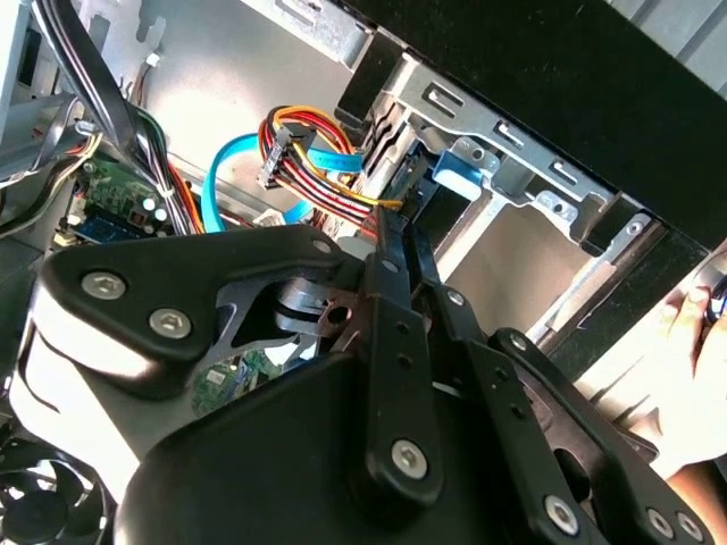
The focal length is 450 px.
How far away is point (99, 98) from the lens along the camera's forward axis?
0.568ft

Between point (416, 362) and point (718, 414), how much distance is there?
0.415 metres

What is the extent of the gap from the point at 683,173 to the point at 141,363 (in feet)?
0.502

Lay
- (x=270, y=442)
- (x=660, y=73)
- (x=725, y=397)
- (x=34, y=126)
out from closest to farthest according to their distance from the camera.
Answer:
(x=270, y=442), (x=660, y=73), (x=34, y=126), (x=725, y=397)

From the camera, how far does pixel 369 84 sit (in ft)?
0.418

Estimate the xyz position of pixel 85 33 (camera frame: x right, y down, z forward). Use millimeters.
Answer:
(-101, -86, 162)

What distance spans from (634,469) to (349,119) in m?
0.110

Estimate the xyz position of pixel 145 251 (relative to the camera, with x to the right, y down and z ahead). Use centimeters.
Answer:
(-3.9, -0.3, 8.1)

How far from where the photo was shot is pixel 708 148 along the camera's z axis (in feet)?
0.431

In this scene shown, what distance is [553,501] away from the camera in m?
0.067

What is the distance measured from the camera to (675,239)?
146mm

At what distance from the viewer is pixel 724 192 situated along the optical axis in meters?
0.137

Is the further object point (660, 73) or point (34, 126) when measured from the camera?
point (34, 126)

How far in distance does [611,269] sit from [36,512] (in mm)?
390

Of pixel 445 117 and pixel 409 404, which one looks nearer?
pixel 409 404

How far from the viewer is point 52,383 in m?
0.072

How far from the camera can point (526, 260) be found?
23.2cm

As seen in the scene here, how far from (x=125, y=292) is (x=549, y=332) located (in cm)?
14.9

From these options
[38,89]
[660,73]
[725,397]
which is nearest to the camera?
[660,73]

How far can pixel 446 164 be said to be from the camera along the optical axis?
0.483 feet

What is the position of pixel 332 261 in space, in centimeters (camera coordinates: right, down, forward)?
(-0.8, -0.2, 11.3)

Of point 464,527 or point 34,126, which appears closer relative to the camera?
point 464,527

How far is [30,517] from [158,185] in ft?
0.837
